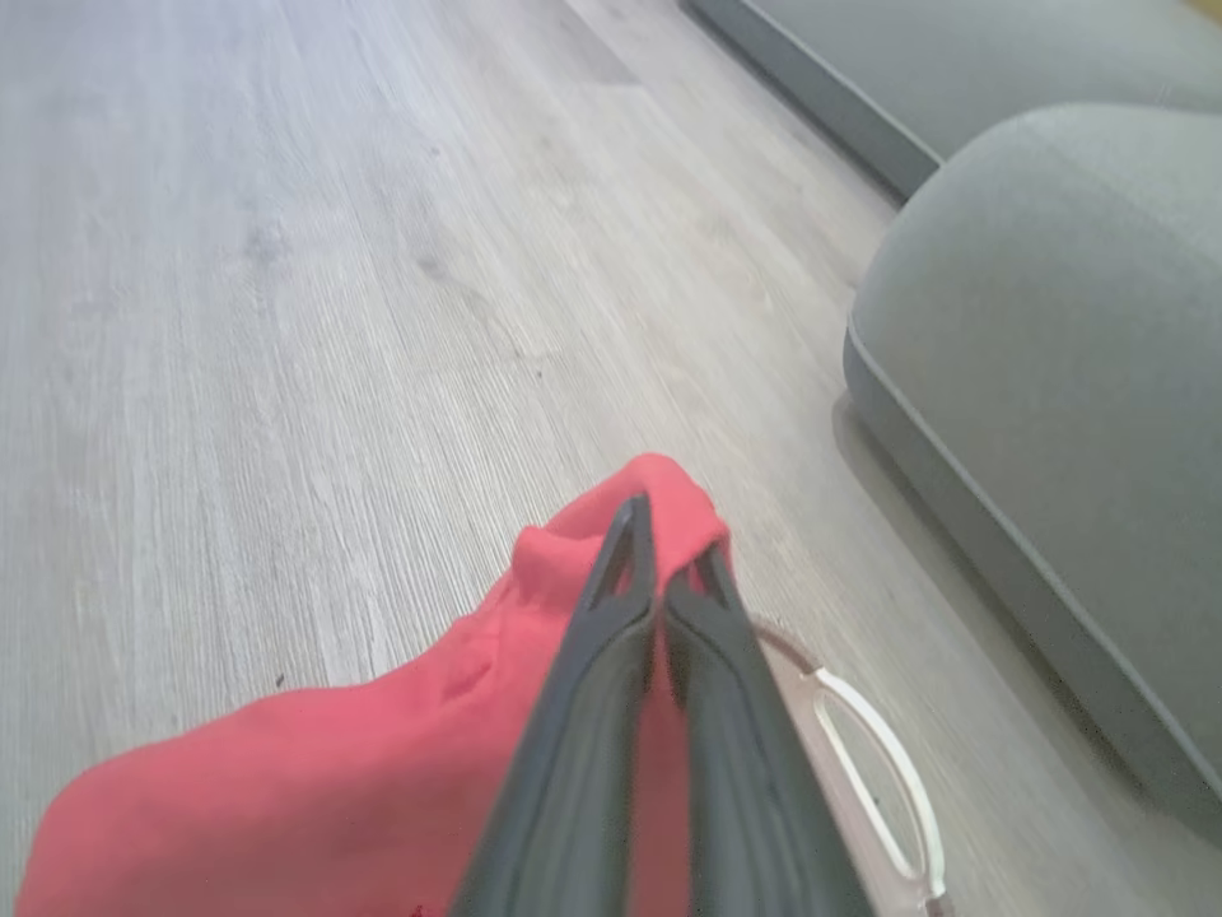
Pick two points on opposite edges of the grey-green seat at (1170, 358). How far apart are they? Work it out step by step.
Actual size ~ 55.5 cm
Edges: (1170, 111), (1170, 813)
Size in pixels = 813 - 111 = 702 px
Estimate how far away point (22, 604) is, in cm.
41.0
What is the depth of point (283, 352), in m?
0.593
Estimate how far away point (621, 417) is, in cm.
64.9
